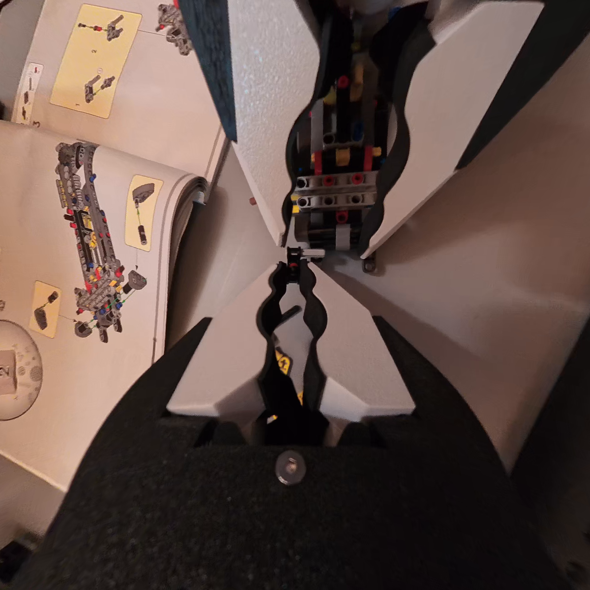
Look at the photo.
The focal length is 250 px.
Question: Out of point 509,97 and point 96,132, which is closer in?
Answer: Looks like point 509,97.

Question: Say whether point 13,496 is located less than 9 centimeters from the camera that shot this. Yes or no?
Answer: no

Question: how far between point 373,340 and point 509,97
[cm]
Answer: They're about 8.1 centimeters apart.

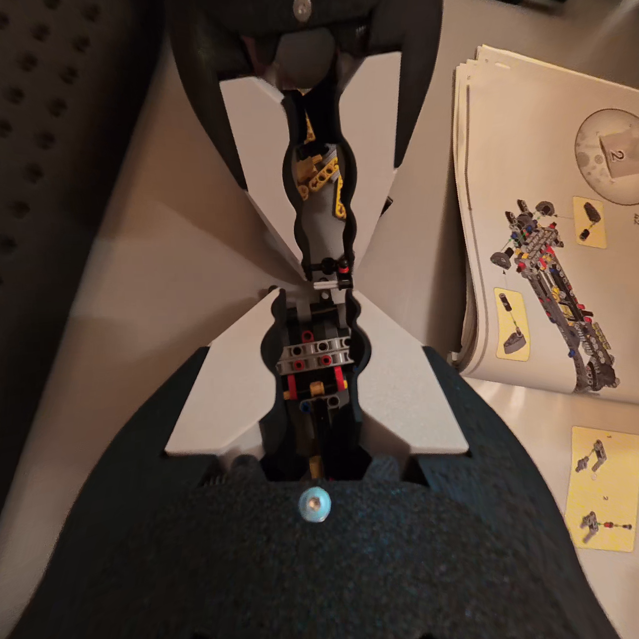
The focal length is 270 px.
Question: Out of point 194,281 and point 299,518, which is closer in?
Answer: Looks like point 299,518.

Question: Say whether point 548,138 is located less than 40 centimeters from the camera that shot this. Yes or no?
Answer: yes

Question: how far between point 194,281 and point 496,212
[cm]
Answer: They're about 22.3 centimeters apart.

